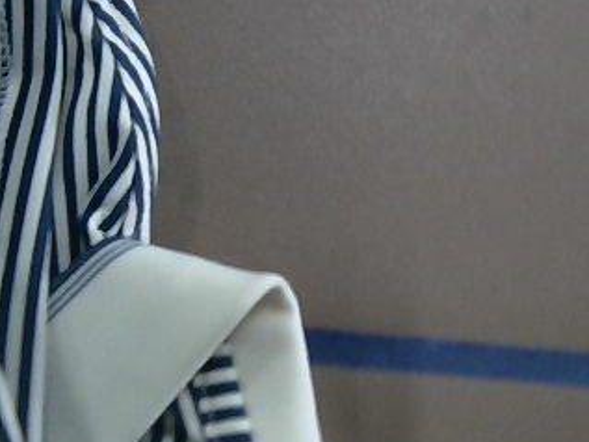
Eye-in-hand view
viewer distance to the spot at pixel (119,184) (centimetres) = 21.1
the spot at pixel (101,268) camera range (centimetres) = 20.4
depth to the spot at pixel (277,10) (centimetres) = 23.7
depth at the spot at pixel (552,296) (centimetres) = 23.4
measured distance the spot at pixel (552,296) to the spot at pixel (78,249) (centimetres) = 12.6
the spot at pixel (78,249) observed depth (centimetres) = 20.8
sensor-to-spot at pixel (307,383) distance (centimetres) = 20.7
